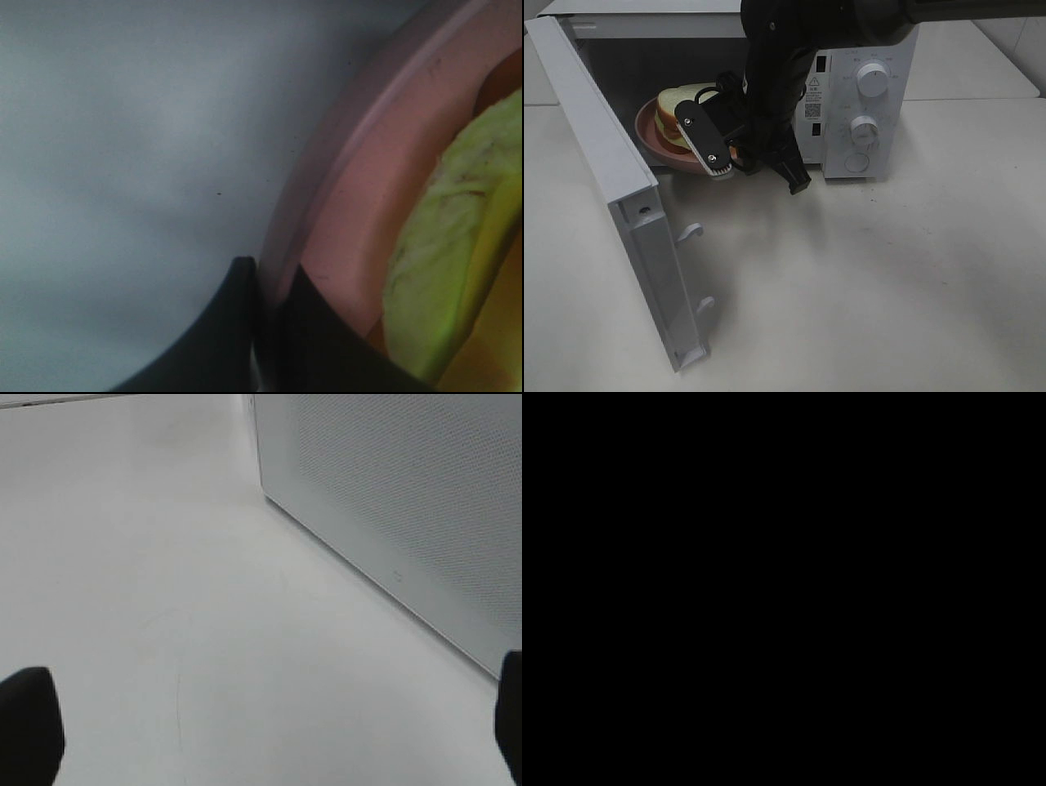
Q1. Is the dotted white panel at [463, 488] less than 20 cm from the camera? Return a boolean.
A1. False

Q2. Given 20 cm, is point [80, 506] nearer the camera than that? Return a boolean.
A2. False

Q3. I need to know: is point [117, 449] over 40 cm from the camera? Return a boolean.
A3. True

Q4. Estimate the real-world distance between the dotted white panel at [463, 488] and point [441, 553]. Use a full sentence.
A4. The dotted white panel at [463, 488] and point [441, 553] sit about 5.5 cm from each other.

Q5. Point [66, 401] and point [145, 772]: which is further from the camera? Use a full sentence.
A5. Out of point [66, 401] and point [145, 772], the one further from the camera is point [66, 401].

Q6. At what distance from the camera does point [171, 508] appear? Use a full sentence.
A6. The camera is separated from point [171, 508] by 57.9 cm.

Q7. Tell me the distance between point [80, 506] and point [156, 702]. Use a full sentence.
A7. The real-world distance between point [80, 506] and point [156, 702] is approximately 22.4 cm.

Q8. point [441, 553] further than 20 cm from cam
Return a boolean.
A8. True

